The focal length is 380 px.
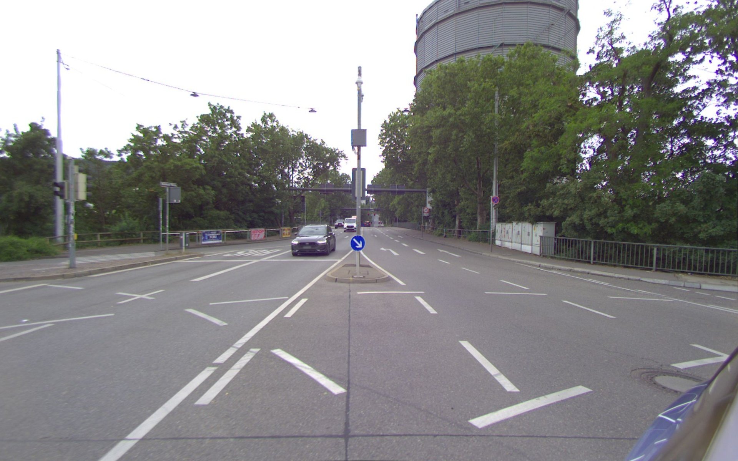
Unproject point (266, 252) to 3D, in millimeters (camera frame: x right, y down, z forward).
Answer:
(-4864, 1300, 19071)

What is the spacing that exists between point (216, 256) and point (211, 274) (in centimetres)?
715

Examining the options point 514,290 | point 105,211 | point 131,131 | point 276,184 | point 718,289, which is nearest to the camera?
point 514,290

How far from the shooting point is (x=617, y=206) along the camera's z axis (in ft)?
50.6

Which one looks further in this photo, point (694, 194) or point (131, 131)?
point (131, 131)

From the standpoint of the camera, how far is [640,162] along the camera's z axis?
1811cm

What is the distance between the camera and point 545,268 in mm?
14447

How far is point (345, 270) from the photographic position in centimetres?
1039

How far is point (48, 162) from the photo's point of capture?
23197mm

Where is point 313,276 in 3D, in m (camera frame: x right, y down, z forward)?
(-1.39, 1.32, 10.46)

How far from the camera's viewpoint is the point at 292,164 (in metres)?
50.1

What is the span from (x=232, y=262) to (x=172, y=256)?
4202 millimetres

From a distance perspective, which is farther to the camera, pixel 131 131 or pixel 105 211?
pixel 105 211

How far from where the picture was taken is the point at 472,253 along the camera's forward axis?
19.8 metres

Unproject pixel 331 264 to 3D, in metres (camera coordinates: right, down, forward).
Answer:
(-1.15, 1.29, 13.39)

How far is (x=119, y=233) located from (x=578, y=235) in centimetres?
2743

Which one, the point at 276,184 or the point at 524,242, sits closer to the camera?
the point at 524,242

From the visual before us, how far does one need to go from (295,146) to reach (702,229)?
38490 millimetres

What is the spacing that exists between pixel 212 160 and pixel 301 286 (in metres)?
27.4

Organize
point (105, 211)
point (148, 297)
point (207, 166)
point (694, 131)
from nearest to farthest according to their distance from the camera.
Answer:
point (148, 297)
point (694, 131)
point (105, 211)
point (207, 166)

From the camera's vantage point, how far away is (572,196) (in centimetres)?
1694

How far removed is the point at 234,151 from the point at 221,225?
9811mm

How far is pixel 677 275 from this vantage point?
12.7 meters
